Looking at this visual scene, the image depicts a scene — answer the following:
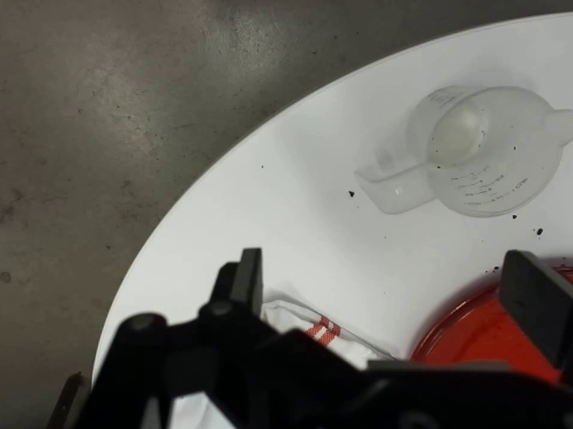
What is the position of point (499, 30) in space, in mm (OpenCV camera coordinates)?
(157, -135, 318)

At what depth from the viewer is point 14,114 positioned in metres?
1.08

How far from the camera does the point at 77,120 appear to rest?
3.562ft

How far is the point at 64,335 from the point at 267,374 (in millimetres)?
1435

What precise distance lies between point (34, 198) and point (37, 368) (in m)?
0.56

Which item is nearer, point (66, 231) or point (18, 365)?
point (66, 231)

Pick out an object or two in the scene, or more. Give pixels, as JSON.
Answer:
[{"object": "clear measuring cup", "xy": [494, 152]}]

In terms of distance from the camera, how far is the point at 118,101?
1068 mm

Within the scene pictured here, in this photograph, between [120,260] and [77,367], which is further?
[77,367]

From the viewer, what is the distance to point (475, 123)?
341 millimetres

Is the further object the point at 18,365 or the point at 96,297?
the point at 18,365

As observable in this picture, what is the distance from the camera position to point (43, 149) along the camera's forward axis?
43.81 inches

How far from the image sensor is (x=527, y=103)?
0.910ft

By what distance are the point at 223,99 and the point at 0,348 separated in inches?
40.07

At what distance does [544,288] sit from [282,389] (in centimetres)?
9.0

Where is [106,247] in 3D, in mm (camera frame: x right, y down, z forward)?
(-491, 91, 1209)

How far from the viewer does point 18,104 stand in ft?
3.53

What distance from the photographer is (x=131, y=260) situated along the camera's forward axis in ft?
4.01
